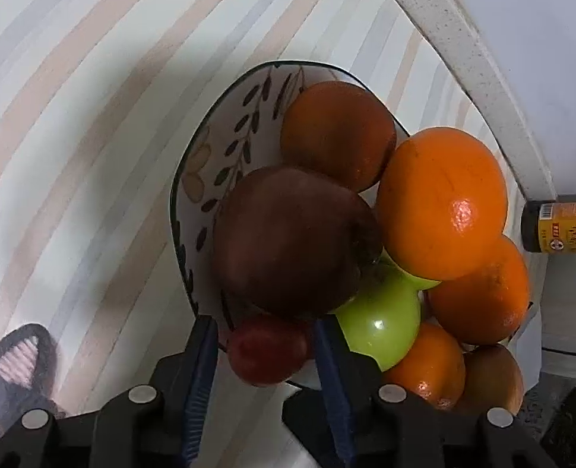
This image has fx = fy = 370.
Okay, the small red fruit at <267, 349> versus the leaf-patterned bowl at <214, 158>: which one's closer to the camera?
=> the small red fruit
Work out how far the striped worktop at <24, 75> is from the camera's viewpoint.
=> approx. 117 mm
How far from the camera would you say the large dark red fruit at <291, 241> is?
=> approx. 118 mm
